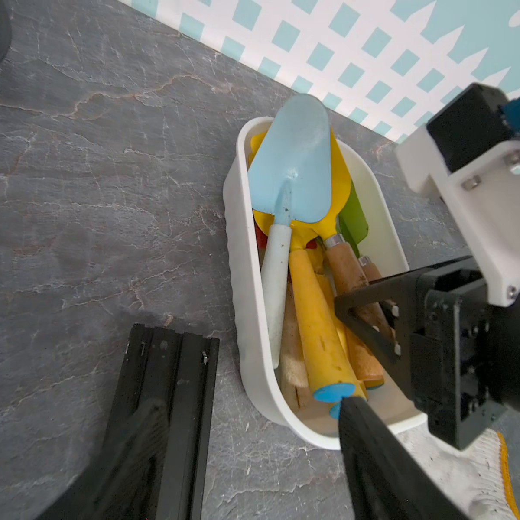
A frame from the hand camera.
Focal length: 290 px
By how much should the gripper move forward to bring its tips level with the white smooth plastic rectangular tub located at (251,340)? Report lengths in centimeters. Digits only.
8.3
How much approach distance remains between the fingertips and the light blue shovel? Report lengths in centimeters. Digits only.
19.0
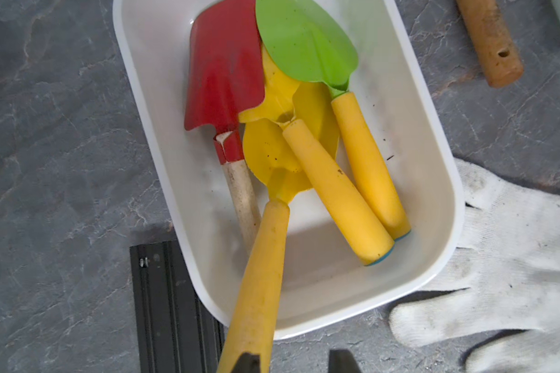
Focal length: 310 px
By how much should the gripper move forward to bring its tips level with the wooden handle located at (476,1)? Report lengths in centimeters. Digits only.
19.7
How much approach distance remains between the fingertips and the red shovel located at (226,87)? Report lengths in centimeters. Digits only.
16.5
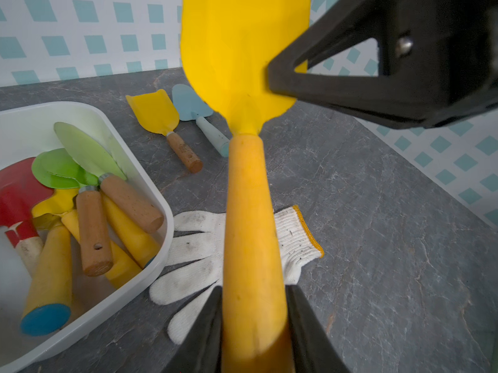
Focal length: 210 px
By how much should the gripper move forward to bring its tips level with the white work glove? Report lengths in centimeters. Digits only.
12.5
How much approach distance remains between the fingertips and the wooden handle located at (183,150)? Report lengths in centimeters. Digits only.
23.0
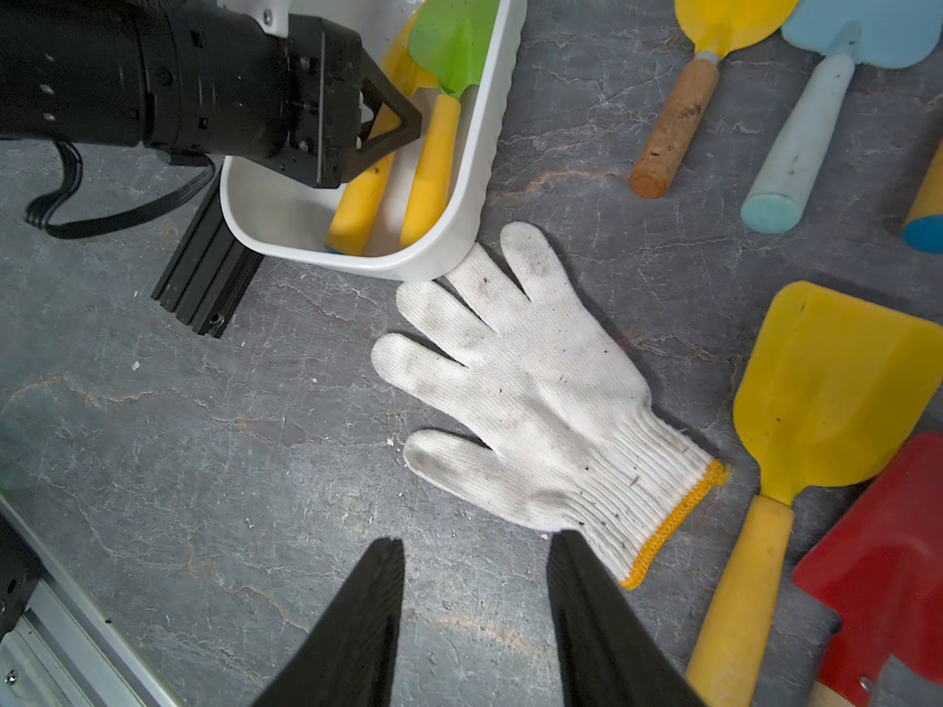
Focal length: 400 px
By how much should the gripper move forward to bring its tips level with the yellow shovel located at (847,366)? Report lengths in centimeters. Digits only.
11.4
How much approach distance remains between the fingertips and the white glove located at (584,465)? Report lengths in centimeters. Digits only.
10.7
